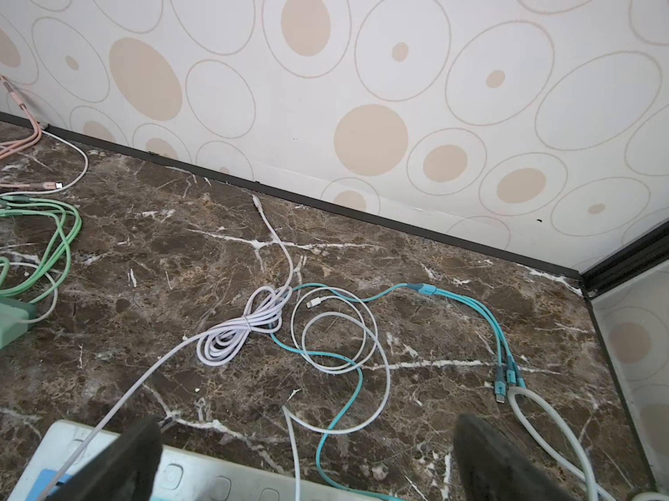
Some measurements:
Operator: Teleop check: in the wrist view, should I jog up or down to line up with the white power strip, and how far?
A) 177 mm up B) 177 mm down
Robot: B) 177 mm down
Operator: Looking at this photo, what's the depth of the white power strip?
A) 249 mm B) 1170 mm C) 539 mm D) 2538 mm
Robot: A) 249 mm
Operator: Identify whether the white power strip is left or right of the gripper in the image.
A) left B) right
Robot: A) left
